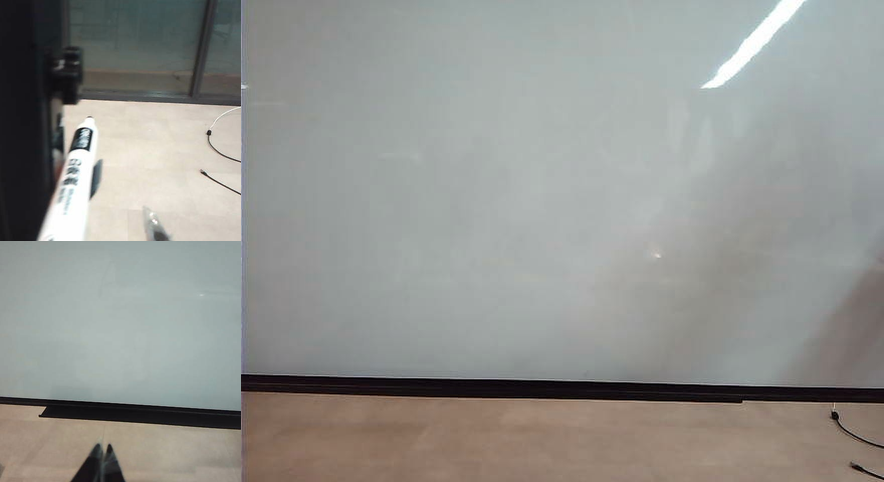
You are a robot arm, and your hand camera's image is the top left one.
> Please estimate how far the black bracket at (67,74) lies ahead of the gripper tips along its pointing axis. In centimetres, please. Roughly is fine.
Close to 3 centimetres.
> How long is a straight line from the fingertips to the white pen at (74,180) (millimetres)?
Around 26 millimetres to the white pen at (74,180).
